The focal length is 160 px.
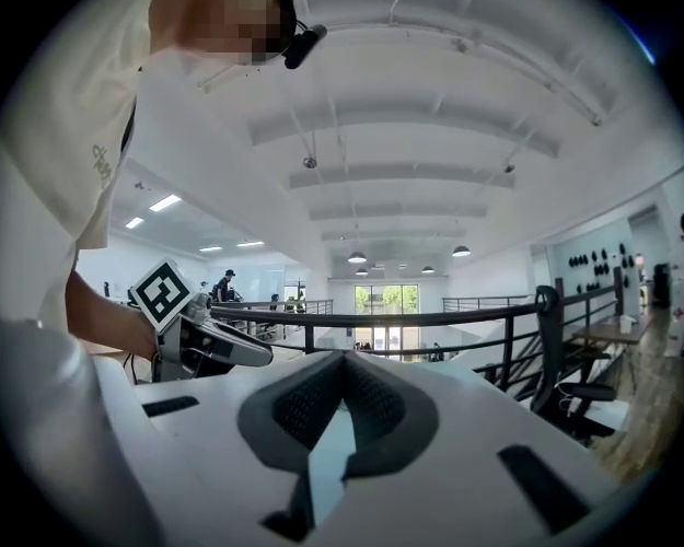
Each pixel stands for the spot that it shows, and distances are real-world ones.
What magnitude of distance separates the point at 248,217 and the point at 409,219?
14.740 ft

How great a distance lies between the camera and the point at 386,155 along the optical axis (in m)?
2.773

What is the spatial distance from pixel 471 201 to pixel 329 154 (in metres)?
4.027

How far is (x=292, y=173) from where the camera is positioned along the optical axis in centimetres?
326.4

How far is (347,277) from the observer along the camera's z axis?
6.644m

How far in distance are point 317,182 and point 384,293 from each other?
464.2cm

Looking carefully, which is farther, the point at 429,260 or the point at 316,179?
the point at 429,260

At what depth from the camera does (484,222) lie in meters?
4.110

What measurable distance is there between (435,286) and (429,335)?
2391mm

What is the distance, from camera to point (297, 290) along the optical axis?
213.70 inches

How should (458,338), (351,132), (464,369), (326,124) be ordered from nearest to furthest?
(464,369) → (326,124) → (351,132) → (458,338)

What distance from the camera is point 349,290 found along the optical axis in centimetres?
635.3

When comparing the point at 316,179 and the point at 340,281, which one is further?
the point at 340,281

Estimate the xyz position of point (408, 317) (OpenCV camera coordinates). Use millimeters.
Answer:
(401, 267, 938)

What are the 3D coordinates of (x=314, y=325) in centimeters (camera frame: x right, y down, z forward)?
(-17.3, 33.0, 101.7)

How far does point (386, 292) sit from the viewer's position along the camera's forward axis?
6345 mm

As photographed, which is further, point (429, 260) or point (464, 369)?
point (429, 260)

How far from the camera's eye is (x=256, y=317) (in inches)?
42.23

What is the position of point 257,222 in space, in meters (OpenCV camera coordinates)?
(-1.529, -0.924, 2.756)

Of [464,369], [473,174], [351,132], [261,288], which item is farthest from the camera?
[261,288]

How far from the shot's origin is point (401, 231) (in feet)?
18.464

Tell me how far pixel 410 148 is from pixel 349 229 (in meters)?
3.456

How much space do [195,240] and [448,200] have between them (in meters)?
8.474
